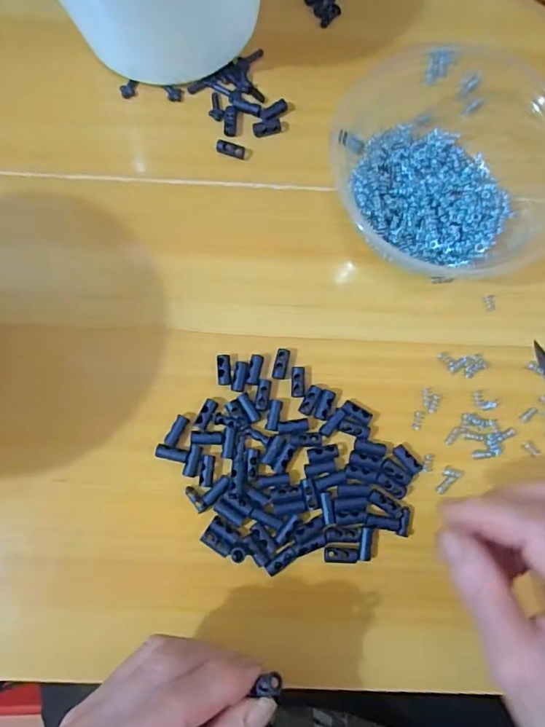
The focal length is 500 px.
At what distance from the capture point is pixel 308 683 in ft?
0.897

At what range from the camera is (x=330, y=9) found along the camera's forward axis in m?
0.347

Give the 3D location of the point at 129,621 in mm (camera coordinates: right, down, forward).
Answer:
(-134, 241, 465)

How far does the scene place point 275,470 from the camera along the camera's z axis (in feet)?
0.939

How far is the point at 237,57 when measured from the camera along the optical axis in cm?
34.0

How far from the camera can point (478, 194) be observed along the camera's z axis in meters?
0.316

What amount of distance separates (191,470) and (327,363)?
104 mm

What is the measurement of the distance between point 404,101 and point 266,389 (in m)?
0.223

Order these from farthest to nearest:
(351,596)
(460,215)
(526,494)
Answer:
(460,215) → (351,596) → (526,494)

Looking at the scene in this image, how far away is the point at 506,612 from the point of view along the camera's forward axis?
0.212 m

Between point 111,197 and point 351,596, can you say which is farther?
point 111,197

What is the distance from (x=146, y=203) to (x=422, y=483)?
24.8 cm

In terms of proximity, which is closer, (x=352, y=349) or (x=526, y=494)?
(x=526, y=494)

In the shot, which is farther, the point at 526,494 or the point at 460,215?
the point at 460,215

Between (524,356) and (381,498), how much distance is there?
5.01 inches

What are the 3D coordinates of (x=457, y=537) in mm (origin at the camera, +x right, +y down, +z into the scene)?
(86, 81, 232)

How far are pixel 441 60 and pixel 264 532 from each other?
1.101 feet

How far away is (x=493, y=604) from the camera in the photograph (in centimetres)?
21.4

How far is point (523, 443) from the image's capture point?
0.300 meters

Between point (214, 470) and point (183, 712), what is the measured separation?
123 mm

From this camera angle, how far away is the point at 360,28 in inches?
13.92

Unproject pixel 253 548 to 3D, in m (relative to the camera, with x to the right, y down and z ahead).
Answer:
(-0.011, 0.103, 0.277)

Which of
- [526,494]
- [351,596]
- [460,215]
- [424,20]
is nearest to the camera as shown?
[526,494]
